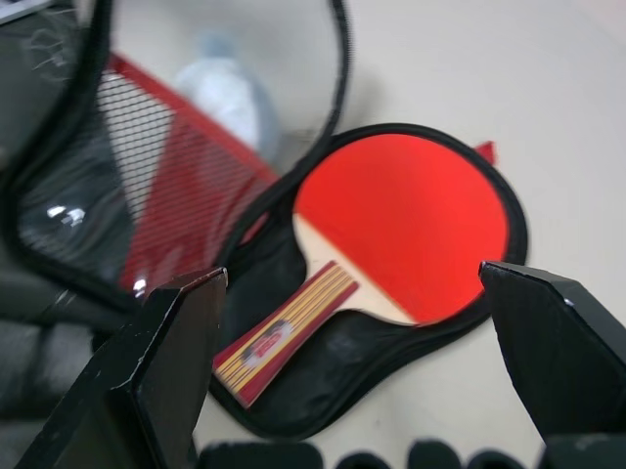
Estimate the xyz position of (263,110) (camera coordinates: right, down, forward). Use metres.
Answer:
(-0.030, -0.083, 0.261)

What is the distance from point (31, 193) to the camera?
0.196 meters

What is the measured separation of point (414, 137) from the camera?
31.8 cm

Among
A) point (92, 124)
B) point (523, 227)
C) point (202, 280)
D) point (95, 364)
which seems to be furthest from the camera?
point (523, 227)

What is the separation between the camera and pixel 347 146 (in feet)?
1.001

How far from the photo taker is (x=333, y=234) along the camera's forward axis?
0.269 meters

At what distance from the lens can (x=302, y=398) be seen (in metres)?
0.221

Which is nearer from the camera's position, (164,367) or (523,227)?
(164,367)

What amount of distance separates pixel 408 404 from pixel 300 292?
0.305 feet

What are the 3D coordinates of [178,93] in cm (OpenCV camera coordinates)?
(-7.7, -8.3, 22.7)

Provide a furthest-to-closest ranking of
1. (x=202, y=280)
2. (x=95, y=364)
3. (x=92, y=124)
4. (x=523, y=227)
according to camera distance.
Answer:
(x=523, y=227)
(x=92, y=124)
(x=202, y=280)
(x=95, y=364)

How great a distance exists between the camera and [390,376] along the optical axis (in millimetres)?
238

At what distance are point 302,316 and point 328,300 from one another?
0.064ft

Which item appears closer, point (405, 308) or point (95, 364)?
point (95, 364)

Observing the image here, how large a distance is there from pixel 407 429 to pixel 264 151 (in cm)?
19.5

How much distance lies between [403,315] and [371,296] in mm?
24

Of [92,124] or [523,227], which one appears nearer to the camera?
[92,124]

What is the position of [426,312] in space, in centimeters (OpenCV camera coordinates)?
(7.7, 5.1, 25.2)

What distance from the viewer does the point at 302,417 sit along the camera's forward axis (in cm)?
21.7

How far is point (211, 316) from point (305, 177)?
0.206 meters

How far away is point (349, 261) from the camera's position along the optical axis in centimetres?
26.0

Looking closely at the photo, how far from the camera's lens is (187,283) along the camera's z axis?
0.083m

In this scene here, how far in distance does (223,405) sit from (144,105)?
17.3cm
